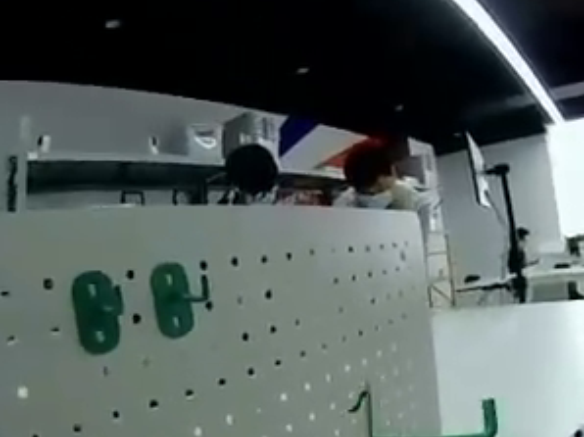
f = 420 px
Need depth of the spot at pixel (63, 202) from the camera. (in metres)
2.369 m
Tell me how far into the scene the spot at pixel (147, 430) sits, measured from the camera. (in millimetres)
212 mm
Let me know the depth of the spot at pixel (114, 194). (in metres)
2.691 m
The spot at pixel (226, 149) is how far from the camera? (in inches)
111.3 in
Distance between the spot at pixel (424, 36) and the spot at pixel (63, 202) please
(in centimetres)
303.3 cm
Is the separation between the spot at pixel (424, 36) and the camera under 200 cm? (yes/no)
No
